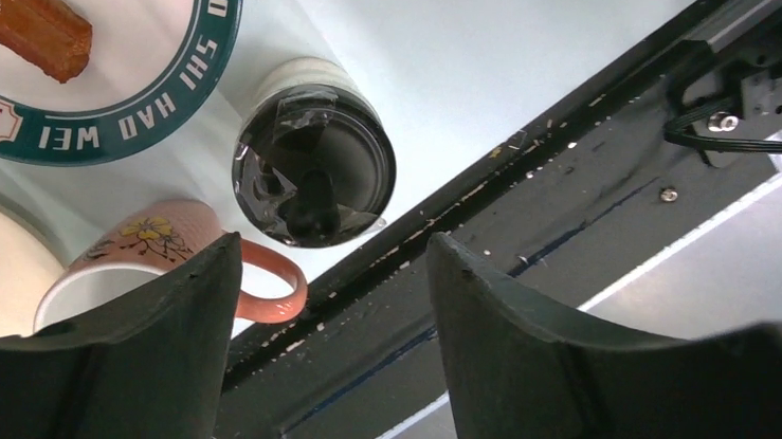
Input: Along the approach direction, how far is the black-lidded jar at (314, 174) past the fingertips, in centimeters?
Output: 2.8 cm forward.
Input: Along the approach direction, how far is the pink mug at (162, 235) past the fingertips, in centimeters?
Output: 3.8 cm forward.
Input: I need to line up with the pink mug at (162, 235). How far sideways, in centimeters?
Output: Probably 8.1 cm left.
